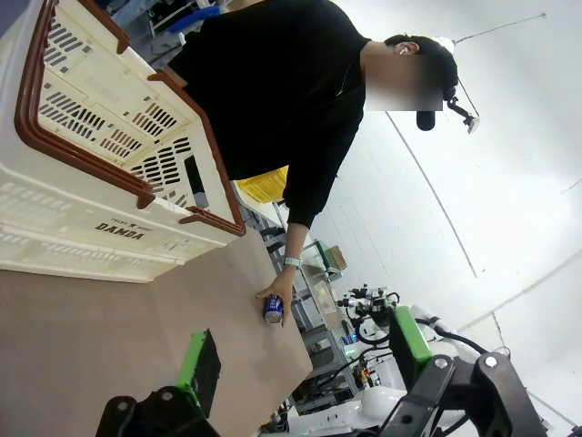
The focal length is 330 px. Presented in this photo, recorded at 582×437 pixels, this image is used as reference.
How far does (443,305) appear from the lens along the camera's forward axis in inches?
152.47

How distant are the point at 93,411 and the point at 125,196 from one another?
11.40 inches

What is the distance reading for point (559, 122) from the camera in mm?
3199

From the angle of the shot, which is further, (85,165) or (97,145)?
(97,145)

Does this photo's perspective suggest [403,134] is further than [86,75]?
Yes

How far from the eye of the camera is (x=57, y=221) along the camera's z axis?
0.863 feet

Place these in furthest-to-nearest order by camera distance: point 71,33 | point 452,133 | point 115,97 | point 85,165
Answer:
point 452,133, point 115,97, point 71,33, point 85,165

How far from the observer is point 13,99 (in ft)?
0.513

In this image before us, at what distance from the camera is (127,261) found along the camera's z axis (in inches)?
16.93

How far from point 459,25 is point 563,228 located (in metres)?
3.082

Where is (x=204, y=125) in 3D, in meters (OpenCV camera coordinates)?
(-0.142, -0.175, 0.546)

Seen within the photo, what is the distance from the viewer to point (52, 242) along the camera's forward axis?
28.6 cm

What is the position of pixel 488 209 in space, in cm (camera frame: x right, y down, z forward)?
(257.6, -19.9, 363.9)

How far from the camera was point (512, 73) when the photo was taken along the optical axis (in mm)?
3390

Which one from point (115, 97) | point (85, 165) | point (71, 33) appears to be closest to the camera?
point (85, 165)

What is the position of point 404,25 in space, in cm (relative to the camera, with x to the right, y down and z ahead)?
(162.1, -273.8, 373.2)

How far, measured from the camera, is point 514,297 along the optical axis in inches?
139.95

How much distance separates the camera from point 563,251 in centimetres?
327.8

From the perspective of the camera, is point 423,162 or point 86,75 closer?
point 86,75

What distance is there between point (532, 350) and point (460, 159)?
286.6 cm

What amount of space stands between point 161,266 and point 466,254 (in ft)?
13.500

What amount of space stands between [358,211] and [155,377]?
3.867 meters

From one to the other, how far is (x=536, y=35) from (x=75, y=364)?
18.445 feet
